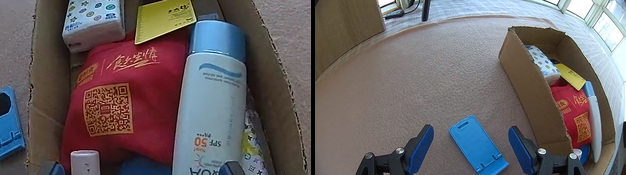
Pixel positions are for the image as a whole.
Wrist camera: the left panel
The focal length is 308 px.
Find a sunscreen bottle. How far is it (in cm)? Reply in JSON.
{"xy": [208, 125], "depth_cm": 18.6}
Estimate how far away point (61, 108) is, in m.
0.256
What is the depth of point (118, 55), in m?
0.234
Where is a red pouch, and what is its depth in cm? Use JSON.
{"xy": [124, 100], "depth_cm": 20.8}
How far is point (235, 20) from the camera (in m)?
0.241
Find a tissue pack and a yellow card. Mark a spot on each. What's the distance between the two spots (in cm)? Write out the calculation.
Tissue pack: at (95, 13), depth ≈ 26.1 cm
Yellow card: at (164, 22), depth ≈ 24.1 cm
Difference in the image plane ≈ 5.9 cm
Depth difference = 26.1 - 24.1 = 2.0 cm
Straight-line distance = √(difference in the image plane² + depth difference²) = √(5.9² + 2.0²) = 6.2 cm
